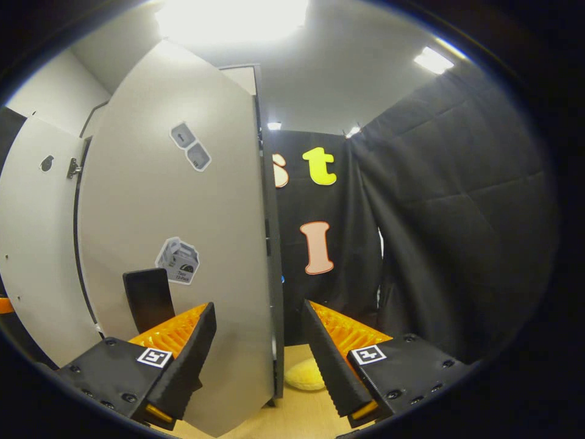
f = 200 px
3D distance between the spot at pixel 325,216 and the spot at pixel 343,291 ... 514 mm
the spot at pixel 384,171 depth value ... 972 mm
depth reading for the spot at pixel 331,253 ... 1080 mm
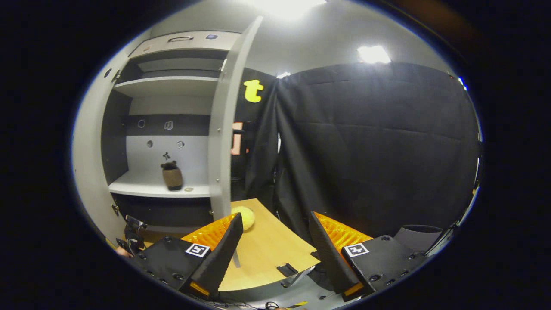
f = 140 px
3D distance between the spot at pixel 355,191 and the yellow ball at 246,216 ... 665 mm
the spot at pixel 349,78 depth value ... 717 mm
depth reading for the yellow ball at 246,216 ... 678 mm
